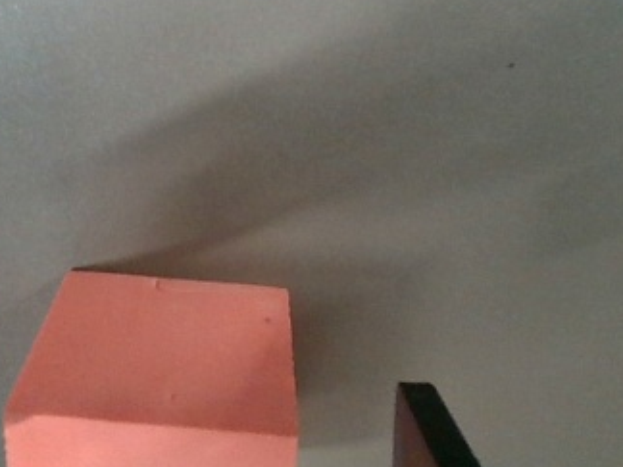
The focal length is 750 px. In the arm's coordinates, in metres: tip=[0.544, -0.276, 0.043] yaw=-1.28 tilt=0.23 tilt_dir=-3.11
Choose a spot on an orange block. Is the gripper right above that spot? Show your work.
Orange block: pixel (150, 421)
Where the gripper would land: (176, 418)
Offset right in the image ≈ -0.004 m
Offset up in the image ≈ 0.005 m
Image right, in the arm's axes = (cos(yaw), sin(yaw)) = (cos(-1.28), sin(-1.28)) = (0.287, -0.958)
Image up, in the arm's axes = (-sin(yaw), cos(yaw)) = (0.958, 0.287)
Move = offset right × image right + offset up × image up = -0.004 × (0.287, -0.958) + 0.005 × (0.958, 0.287) = (0.004, 0.005) m
Goal = tip + move = (0.544, -0.276) + (0.004, 0.005) = (0.548, -0.271) m
Distance to move = √(0.004² + 0.005²) = 0.006 m
Lined up (within 0.02 m)? 0.006 < 0.02, so yes
